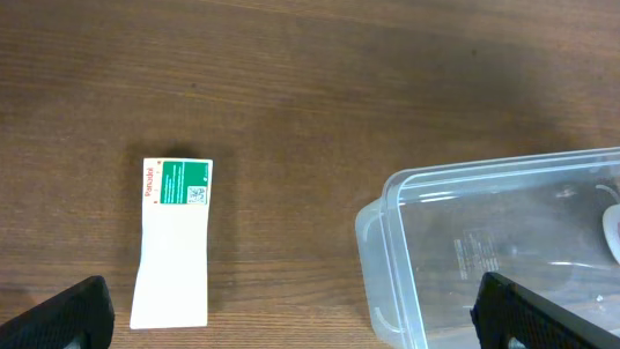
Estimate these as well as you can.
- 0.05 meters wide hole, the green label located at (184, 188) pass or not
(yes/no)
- Yes.
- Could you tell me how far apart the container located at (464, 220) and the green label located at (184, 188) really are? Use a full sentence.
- Measured point to point, the container located at (464, 220) and the green label located at (184, 188) are 24.9 centimeters apart.
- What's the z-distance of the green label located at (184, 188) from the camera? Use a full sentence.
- Along the camera's viewing axis, the green label located at (184, 188) is 27.9 centimeters out.
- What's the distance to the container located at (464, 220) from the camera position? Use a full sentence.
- Relative to the camera, the container located at (464, 220) sits at a depth of 34.5 centimeters.
